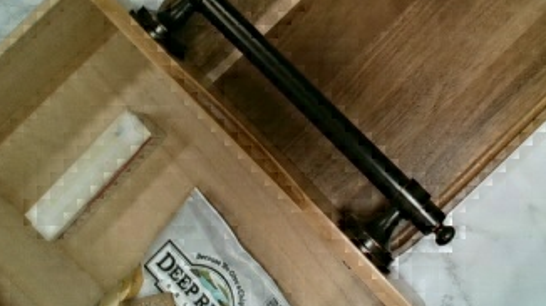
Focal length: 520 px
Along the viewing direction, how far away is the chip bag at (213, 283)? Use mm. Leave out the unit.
394
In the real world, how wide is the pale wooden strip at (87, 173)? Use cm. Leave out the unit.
2.8
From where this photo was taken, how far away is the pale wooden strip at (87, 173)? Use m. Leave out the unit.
0.400
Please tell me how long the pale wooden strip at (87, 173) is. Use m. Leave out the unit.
0.110
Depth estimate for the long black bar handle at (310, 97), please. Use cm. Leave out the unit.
37.8
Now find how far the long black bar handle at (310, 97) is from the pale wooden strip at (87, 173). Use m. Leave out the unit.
0.184
